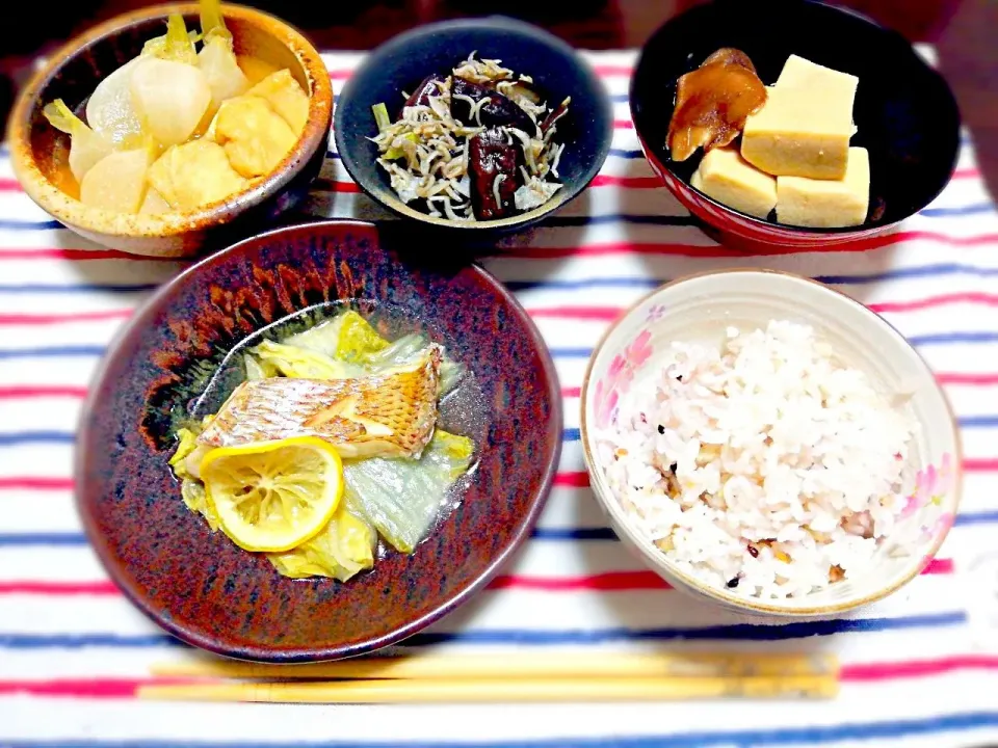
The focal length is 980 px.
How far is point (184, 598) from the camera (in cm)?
31.2
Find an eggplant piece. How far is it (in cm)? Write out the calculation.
Location: (491, 169)
Edges: (493, 128), (494, 218)
Apparent size = sqrt((494 - 493)^2 + (218 - 128)^2) = 90 px
Actual size: about 3.4 cm
Depth = focal length * actual size / apparent size = 980 * 3.4 / 90 = 37.0 cm
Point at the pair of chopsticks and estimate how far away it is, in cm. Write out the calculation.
Location: (501, 678)
Edges: (137, 694), (834, 673)
Apparent size = sqrt((834 - 137)^2 + (694 - 673)^2) = 697 px
Actual size: about 22.1 cm
Depth = focal length * actual size / apparent size = 980 * 22.1 / 697 = 31.1 cm
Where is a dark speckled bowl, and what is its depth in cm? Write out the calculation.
Location: (201, 383)
Edges: (84, 525), (550, 358)
Apparent size = sqrt((550 - 84)^2 + (525 - 358)^2) = 495 px
Actual size: about 16.8 cm
Depth = focal length * actual size / apparent size = 980 * 16.8 / 495 = 33.3 cm
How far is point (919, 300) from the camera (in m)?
0.386
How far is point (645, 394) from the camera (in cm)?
33.6
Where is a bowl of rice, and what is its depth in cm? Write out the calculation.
Location: (768, 444)
Edges: (594, 353), (946, 534)
Apparent size = sqrt((946 - 594)^2 + (534 - 353)^2) = 396 px
Actual size: about 12.7 cm
Depth = focal length * actual size / apparent size = 980 * 12.7 / 396 = 31.4 cm
